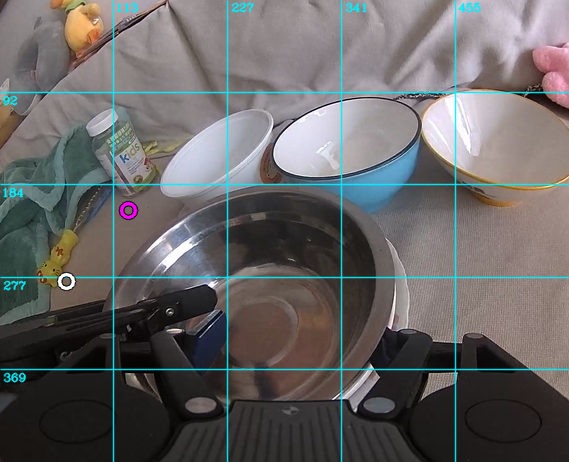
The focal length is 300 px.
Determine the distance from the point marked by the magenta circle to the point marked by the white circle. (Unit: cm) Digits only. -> 17.0
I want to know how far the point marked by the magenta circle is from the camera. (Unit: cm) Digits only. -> 48.3
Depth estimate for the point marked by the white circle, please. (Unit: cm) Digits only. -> 41.1
